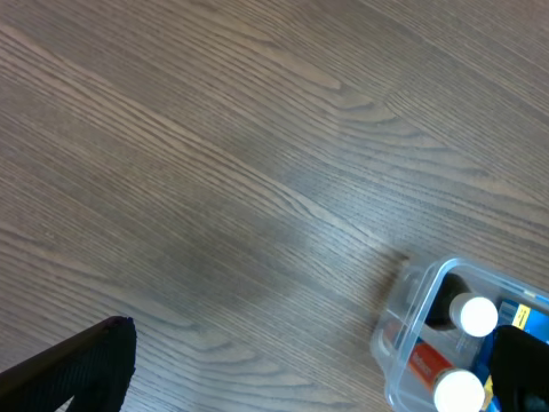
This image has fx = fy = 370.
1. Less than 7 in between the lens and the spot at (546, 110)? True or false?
False.
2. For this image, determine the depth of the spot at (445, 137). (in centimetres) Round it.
38
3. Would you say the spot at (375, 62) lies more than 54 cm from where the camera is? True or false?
False.
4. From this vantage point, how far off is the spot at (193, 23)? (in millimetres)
382
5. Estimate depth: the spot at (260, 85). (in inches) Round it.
15
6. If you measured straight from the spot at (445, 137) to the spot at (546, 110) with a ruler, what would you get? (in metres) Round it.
0.13
